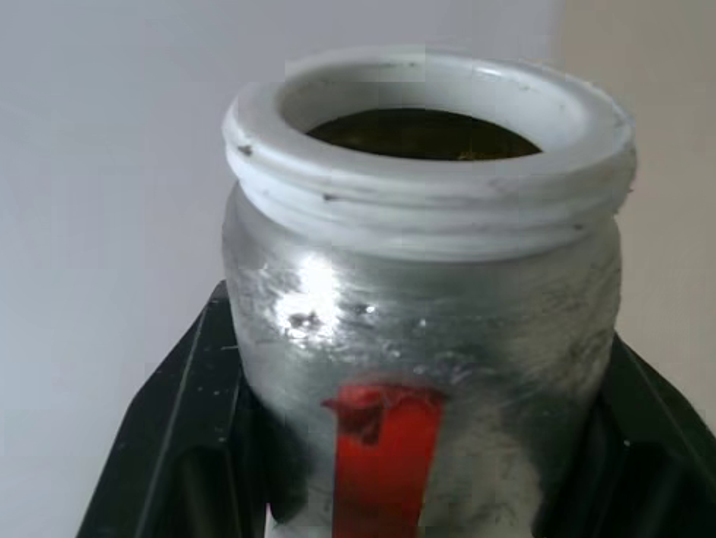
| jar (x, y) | (421, 320) |
